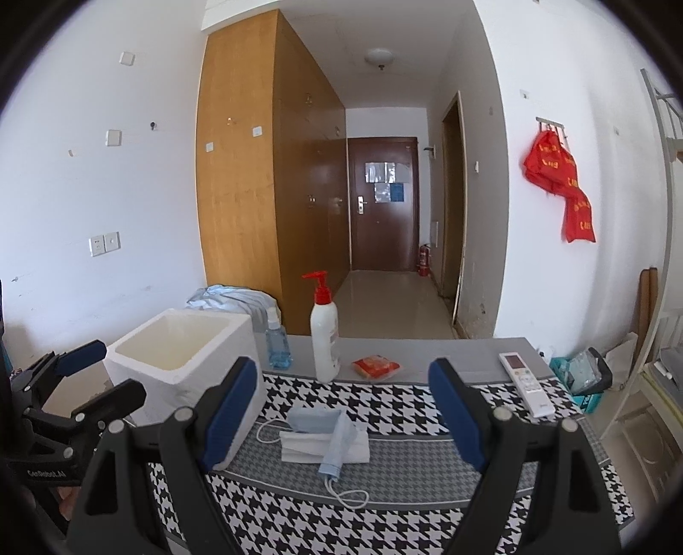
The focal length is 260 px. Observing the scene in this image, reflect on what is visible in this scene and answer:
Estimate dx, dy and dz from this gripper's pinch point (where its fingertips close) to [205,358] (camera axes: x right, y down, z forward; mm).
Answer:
(-151, 38, 125)

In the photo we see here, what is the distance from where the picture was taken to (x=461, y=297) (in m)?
2.02

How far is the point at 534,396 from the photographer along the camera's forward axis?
32.6cm

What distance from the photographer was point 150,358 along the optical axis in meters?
0.32

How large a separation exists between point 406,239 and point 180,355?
145.62 inches

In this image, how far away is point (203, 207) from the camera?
1486mm

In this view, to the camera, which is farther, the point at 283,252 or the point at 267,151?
the point at 283,252

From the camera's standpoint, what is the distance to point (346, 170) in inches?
139.03

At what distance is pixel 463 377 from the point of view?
43.4 cm

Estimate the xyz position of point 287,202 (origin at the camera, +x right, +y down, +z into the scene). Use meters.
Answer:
(-0.348, -0.565, 1.583)

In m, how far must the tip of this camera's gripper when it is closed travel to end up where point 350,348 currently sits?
0.45

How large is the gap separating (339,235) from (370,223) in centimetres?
81.1

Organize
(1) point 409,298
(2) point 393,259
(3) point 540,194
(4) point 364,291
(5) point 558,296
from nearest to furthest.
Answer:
(3) point 540,194
(5) point 558,296
(1) point 409,298
(4) point 364,291
(2) point 393,259

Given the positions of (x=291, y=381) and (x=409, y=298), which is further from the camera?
(x=409, y=298)

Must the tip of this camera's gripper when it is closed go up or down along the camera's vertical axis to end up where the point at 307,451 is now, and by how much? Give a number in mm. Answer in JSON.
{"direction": "down", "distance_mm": 169}

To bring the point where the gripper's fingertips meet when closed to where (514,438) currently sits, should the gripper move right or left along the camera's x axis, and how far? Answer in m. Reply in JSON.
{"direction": "right", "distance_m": 0.051}

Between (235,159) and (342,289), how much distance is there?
216.1 cm

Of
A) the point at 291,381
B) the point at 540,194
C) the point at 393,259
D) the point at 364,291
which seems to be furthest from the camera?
the point at 393,259

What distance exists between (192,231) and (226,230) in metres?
0.25

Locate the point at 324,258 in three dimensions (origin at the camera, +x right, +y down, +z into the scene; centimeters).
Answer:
(-17.2, -30.9, 250.9)

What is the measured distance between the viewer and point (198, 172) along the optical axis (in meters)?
1.41

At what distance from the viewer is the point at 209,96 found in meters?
1.22

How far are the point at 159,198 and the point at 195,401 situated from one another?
1.42 metres

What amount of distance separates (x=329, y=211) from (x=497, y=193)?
70.97 inches

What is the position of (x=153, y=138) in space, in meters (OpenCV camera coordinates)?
(-1.055, -0.851, 0.989)

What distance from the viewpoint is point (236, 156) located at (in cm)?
134.1

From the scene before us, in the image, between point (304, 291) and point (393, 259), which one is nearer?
point (304, 291)
